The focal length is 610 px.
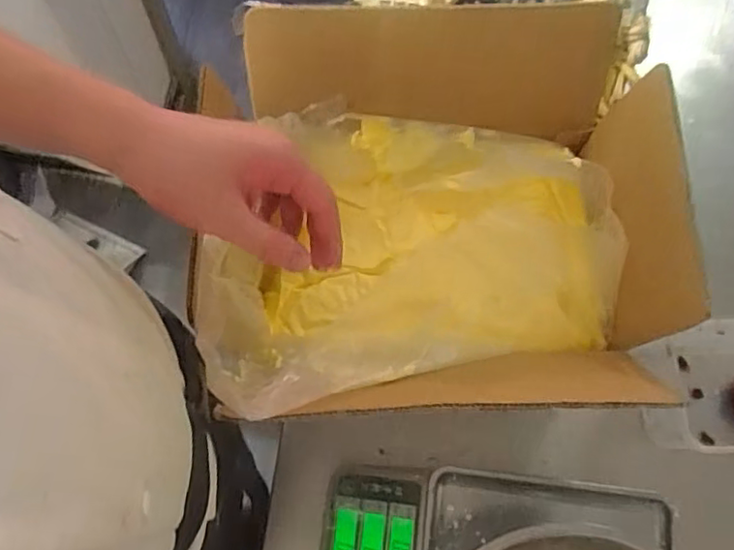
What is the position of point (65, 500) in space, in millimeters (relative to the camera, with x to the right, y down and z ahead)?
(-132, 99, 264)

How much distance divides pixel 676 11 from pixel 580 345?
0.655m

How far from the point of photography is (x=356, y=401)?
1.597 feet

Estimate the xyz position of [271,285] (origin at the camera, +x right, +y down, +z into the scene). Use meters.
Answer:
(-0.113, 0.013, 0.726)

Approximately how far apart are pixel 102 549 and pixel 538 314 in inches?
17.89

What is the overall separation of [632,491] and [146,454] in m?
0.487

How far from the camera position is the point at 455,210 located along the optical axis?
68.5 centimetres

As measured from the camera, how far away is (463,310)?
59.4cm

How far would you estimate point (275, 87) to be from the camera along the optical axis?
2.247 feet

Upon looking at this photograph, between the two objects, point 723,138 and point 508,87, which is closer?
point 508,87

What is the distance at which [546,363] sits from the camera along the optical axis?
0.568m

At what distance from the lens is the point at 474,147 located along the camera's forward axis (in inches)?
27.11

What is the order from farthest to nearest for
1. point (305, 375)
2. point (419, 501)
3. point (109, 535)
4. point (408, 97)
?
point (408, 97)
point (419, 501)
point (305, 375)
point (109, 535)

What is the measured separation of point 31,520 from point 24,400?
0.159 feet

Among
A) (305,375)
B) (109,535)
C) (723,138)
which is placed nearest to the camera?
(109,535)

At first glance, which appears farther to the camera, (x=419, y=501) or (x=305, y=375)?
(x=419, y=501)

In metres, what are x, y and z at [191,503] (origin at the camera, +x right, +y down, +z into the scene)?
(-0.119, 0.156, 0.412)

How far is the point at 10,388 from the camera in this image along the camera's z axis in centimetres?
24.7

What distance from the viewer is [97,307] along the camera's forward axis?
32.6 centimetres

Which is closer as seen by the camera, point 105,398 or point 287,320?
point 105,398

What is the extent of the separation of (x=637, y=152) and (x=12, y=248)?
0.571m

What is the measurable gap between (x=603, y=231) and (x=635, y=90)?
6.70 inches

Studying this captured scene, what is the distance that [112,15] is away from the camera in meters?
1.243
